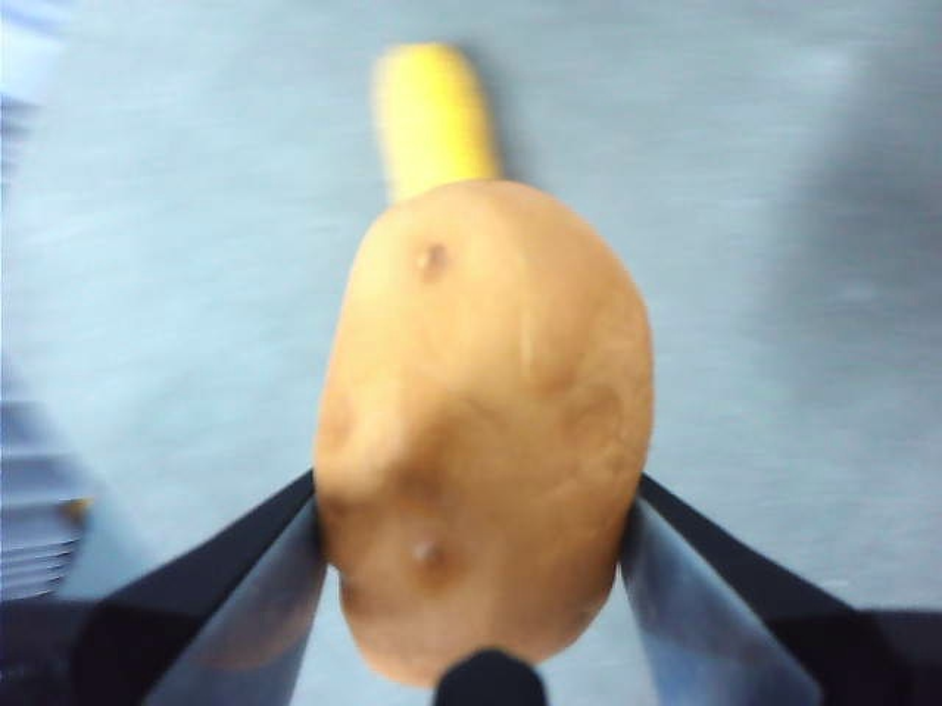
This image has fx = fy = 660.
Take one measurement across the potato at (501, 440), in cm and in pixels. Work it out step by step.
Actual span ≈ 5.1 cm
Edges: (322, 403), (639, 470)
Span in pixels = √((639 - 322)² + (470 - 403)²) = 324 px
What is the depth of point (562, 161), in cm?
30.8
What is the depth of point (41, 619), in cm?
5.6
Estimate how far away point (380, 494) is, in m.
0.093
